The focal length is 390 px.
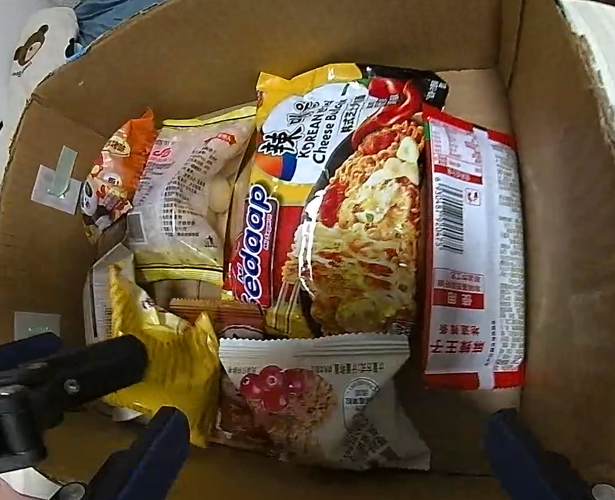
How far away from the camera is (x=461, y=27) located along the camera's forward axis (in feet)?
0.59

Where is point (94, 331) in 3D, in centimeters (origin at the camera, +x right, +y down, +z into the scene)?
(-13.5, 4.7, 21.5)

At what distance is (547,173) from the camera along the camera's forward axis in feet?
0.47

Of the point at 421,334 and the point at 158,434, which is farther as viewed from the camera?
the point at 421,334

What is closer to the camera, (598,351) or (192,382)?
(598,351)

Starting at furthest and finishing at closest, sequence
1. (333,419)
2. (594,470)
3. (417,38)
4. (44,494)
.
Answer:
(44,494), (417,38), (333,419), (594,470)

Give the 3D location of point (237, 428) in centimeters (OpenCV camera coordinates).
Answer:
(-4.1, 9.9, 20.1)

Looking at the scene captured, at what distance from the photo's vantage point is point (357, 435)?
0.493 ft

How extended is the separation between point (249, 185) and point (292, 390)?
10.5 cm

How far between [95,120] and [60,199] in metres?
0.07

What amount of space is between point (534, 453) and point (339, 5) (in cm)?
21.4

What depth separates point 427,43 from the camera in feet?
0.65

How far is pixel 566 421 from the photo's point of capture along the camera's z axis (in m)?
0.11

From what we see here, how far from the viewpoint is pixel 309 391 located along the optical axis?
0.498 ft

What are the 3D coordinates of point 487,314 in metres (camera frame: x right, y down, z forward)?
(0.081, 0.028, 0.160)

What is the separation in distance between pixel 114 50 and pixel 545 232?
267mm

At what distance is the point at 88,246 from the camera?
292 millimetres

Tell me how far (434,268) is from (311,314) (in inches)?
2.48

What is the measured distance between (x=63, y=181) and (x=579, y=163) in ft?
1.10

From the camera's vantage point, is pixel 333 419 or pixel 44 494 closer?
pixel 333 419

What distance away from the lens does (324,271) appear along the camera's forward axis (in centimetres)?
18.2

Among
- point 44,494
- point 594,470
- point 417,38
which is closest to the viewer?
point 594,470

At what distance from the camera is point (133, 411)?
21.9 cm
